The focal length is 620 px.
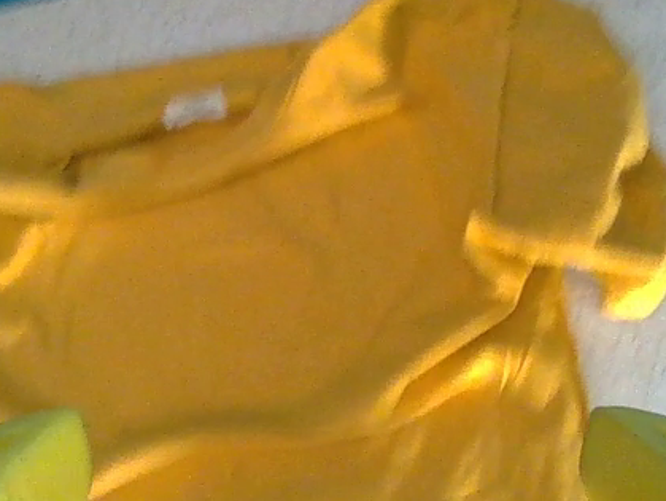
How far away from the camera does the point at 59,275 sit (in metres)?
0.430

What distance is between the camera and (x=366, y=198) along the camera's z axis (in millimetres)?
388

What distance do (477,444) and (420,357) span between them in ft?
0.176

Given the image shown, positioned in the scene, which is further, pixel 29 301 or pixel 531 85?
pixel 29 301

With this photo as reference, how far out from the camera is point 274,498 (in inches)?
14.01

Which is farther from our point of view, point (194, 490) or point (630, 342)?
point (194, 490)

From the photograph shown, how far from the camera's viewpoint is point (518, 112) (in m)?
0.367

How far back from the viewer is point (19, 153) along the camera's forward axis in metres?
0.463

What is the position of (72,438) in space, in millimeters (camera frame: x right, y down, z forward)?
(-38, 27, 91)

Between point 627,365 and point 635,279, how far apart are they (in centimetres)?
4.6

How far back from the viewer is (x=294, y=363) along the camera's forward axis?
1.224 ft

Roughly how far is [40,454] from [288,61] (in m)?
0.383

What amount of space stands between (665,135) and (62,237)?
1.296ft

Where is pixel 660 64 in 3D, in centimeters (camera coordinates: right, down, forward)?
(19.6, -11.1, 36.5)

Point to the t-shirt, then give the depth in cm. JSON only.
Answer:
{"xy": [259, 282], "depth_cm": 39.3}

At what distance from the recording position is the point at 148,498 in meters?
0.369

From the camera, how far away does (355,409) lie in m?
0.356

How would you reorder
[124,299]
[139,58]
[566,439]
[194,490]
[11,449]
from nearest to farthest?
1. [11,449]
2. [566,439]
3. [194,490]
4. [124,299]
5. [139,58]
